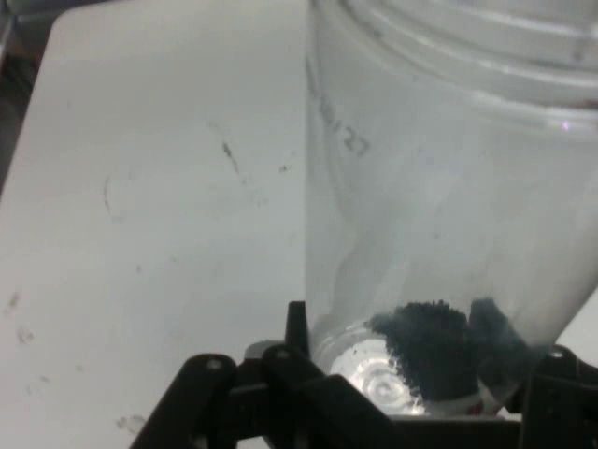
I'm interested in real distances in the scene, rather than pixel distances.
The segment joining point (157, 32) and point (169, 305) has a length of 348 mm.
The distance between the lens and point (95, 51) is 634 mm.
Measured from the camera, point (169, 305) is 436 mm away.
Point (157, 32) has a depth from the camera of 638 mm.
From the lens, point (38, 355) is about 427 mm away.
In camera coordinates, point (12, 330) has a depth of 443 mm.
